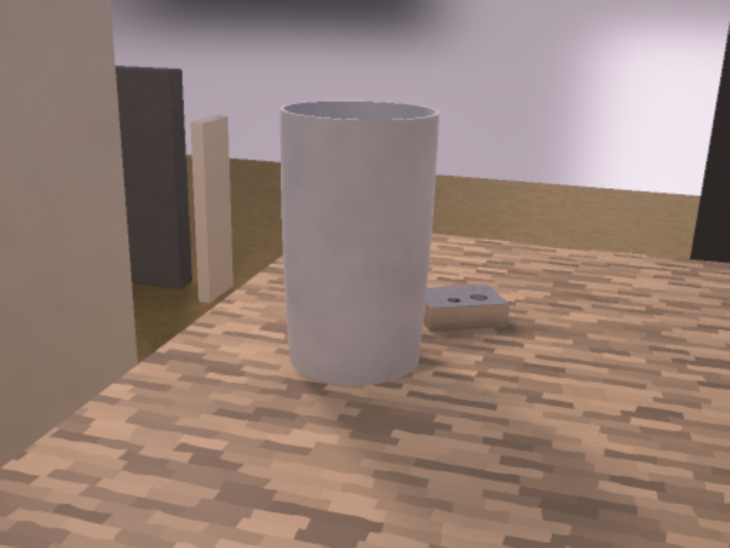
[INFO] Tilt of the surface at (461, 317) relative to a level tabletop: 90 degrees
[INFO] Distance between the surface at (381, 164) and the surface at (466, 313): 20.1cm
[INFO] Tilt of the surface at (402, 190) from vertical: 0 degrees
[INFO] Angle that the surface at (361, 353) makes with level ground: 86 degrees
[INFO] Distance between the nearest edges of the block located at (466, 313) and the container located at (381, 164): 3.0cm
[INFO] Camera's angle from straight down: 71 degrees
